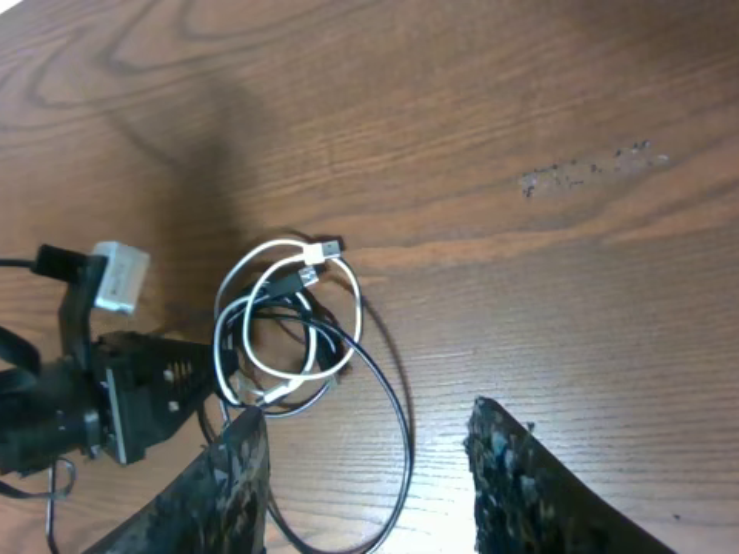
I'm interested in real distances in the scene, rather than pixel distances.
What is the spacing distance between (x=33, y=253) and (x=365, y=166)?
0.377 metres

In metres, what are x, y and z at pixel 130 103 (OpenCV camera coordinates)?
(-0.219, -0.159, 0.449)

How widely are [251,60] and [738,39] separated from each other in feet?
1.061

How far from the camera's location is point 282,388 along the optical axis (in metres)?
0.382

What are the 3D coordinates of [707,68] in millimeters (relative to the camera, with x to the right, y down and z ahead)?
(188, -116, 280)

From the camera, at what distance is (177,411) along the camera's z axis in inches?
12.61

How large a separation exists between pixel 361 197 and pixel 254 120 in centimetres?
11.5

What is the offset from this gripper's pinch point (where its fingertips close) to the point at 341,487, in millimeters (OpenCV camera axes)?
(-19, 121, 274)

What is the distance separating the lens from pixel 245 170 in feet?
1.313

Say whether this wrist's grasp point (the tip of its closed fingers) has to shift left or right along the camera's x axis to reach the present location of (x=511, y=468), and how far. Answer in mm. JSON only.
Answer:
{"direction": "right", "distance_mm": 24}

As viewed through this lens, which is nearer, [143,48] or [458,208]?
[458,208]

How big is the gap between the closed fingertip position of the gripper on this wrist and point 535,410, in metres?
0.251

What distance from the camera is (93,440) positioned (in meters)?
0.286

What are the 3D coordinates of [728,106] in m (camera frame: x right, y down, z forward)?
(0.197, -0.093, 0.276)

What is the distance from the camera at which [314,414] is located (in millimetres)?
377

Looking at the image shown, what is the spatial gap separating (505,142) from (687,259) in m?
0.125

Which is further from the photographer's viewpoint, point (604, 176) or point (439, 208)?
point (439, 208)

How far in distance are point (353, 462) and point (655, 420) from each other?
0.199 metres

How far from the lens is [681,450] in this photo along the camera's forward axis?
11.24 inches

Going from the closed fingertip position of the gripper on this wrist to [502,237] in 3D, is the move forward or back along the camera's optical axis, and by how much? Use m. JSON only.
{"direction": "forward", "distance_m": 0.228}

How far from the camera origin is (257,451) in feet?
0.274

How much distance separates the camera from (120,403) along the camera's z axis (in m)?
0.281

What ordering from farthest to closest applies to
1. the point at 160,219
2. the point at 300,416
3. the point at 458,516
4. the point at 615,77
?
the point at 160,219
the point at 300,416
the point at 458,516
the point at 615,77

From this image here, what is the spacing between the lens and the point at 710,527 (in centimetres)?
28.0

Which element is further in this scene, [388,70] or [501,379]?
[388,70]

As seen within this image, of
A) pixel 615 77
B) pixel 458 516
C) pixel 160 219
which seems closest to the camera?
pixel 615 77

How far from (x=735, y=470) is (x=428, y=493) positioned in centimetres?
17.8
